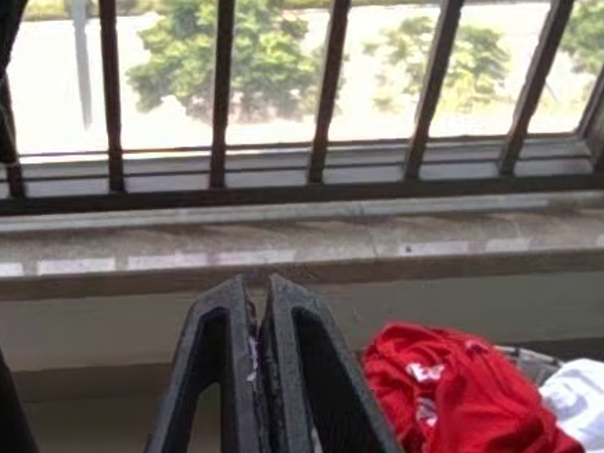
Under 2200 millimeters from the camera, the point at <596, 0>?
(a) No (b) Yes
b
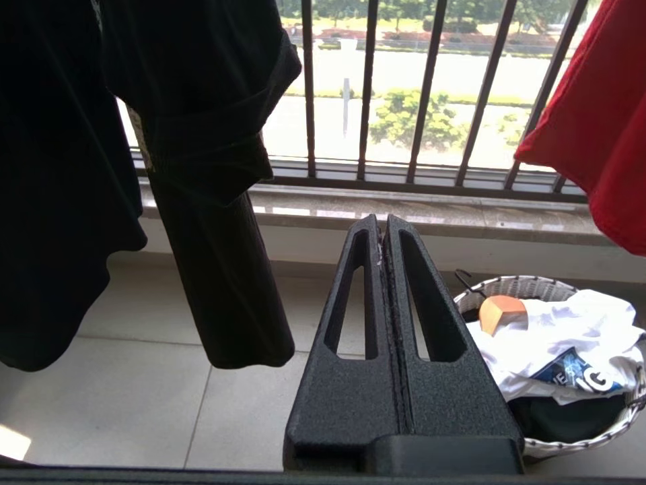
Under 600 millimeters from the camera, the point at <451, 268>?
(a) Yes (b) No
b
